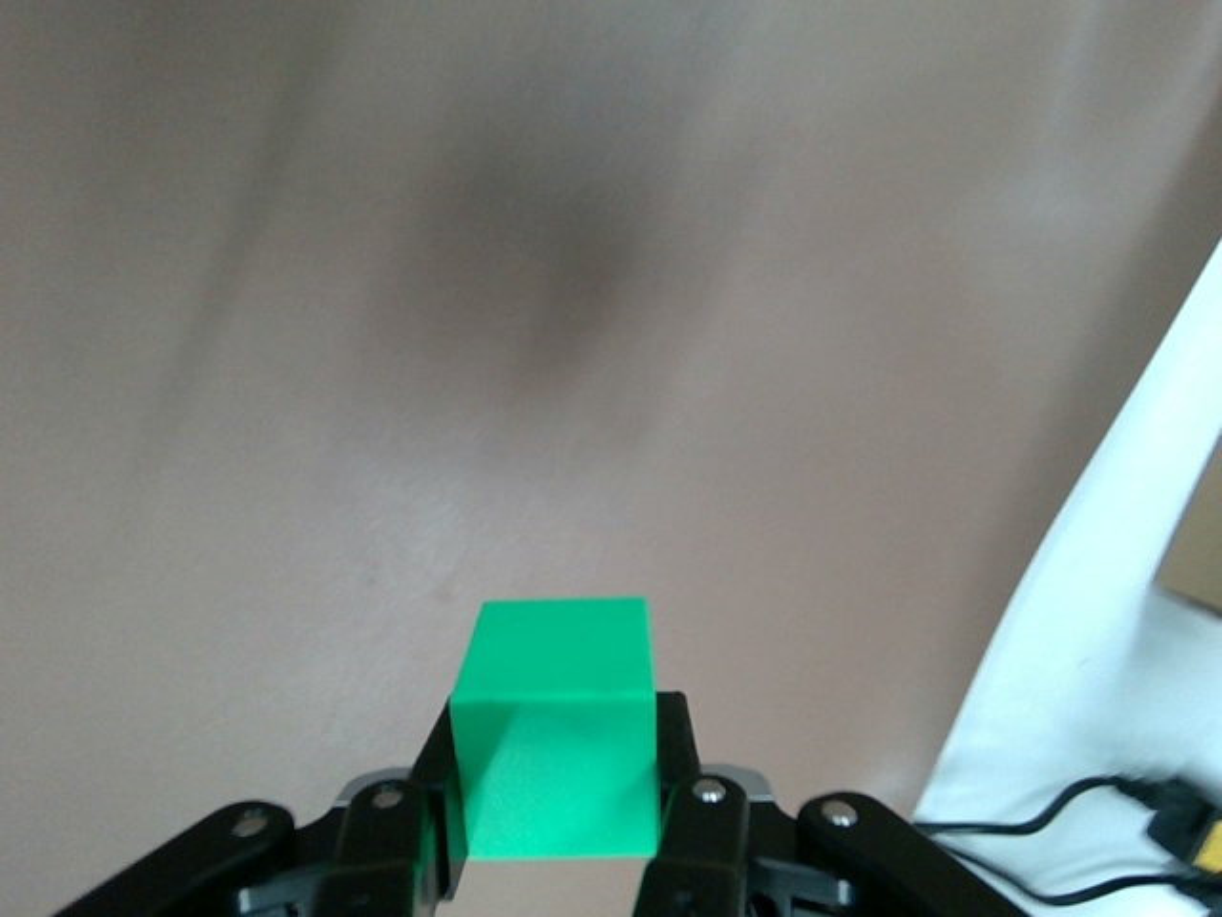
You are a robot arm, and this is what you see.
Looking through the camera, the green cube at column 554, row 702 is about 4.7 in away.
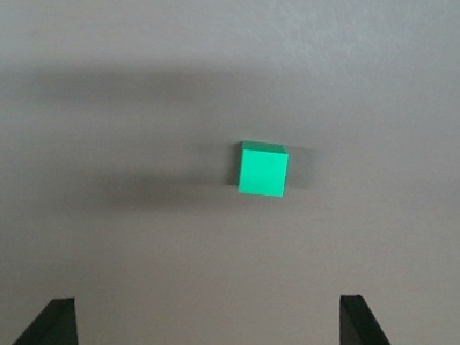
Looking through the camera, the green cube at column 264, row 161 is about 13.6 in away.
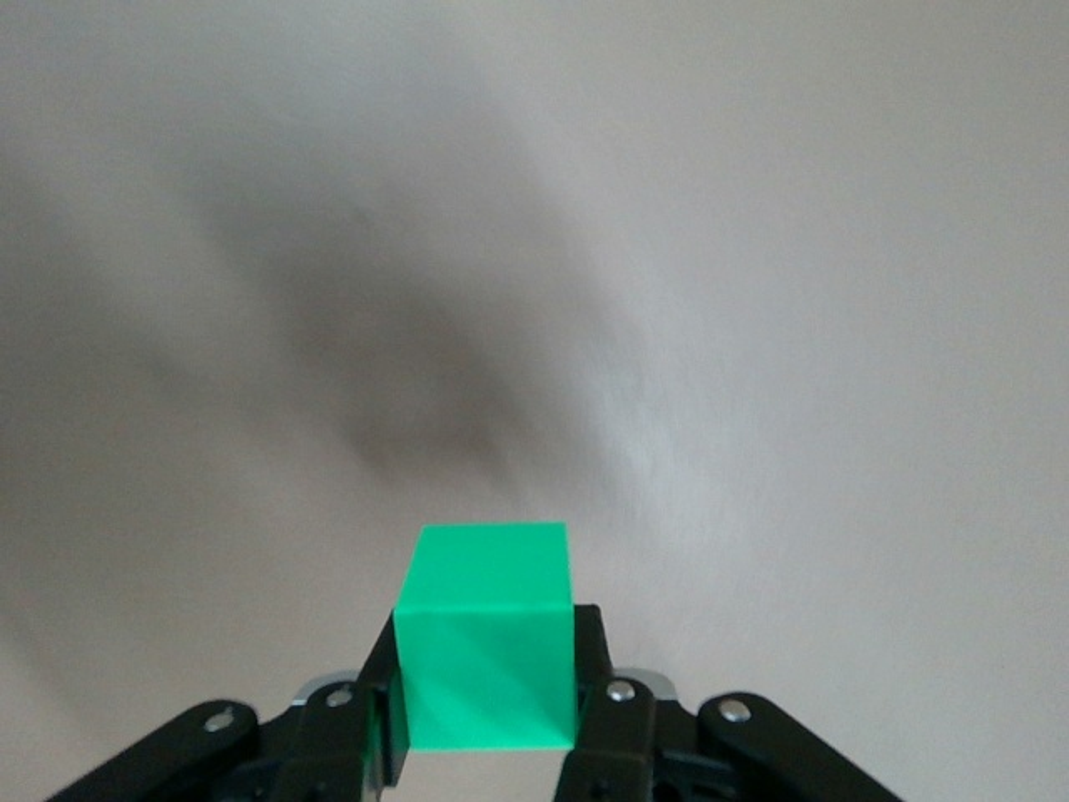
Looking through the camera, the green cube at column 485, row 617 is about 4.8 in away.
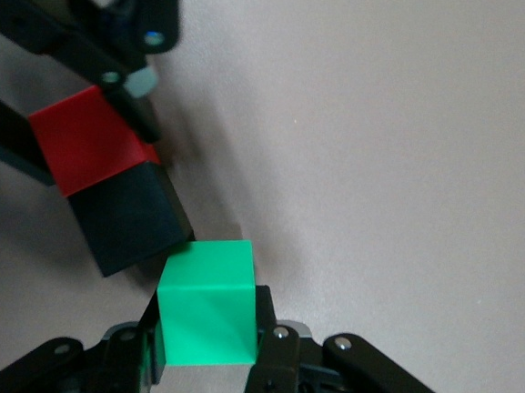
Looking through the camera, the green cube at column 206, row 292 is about 4.7 in away.
